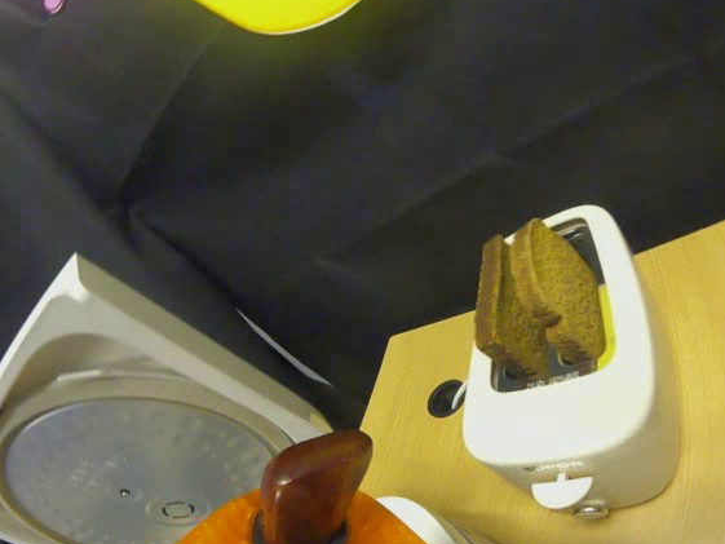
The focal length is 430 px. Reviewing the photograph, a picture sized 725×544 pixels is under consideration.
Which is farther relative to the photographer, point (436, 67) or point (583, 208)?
point (436, 67)

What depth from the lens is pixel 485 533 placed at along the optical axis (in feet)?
0.990

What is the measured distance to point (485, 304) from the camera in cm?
26.9

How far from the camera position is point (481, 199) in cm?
48.7

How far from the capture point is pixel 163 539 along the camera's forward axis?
20.3 centimetres

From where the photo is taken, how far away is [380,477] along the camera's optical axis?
1.482ft

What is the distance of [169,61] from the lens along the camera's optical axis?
43.9cm

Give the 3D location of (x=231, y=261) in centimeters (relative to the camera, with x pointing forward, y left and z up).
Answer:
(67.5, 21.8, 2.2)

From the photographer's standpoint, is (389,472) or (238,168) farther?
(238,168)

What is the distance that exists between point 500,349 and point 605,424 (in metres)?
0.085

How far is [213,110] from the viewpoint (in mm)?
497

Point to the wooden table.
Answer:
(716, 535)

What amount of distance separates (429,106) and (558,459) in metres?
0.403

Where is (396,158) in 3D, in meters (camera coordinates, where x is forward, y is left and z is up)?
(0.484, -0.044, 0.155)

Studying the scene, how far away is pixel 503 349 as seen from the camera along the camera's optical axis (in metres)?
0.237

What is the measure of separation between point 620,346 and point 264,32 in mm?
484

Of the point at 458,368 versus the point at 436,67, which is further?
the point at 458,368

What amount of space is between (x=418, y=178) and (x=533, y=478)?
0.392 metres
